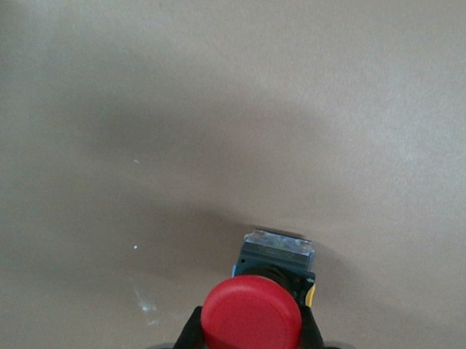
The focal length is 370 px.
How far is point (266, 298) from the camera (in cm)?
13.2
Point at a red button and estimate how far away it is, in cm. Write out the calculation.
Position in the image: (249, 316)
Edges: (201, 324), (300, 324)
Size in pixels = 300 - 201 = 99 px
Physical size ~ 3.7 cm
Depth = focal length * physical size / size in pixels = 370 * 3.7 / 99 = 13.8 cm
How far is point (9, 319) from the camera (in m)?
0.234
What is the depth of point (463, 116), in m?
0.199
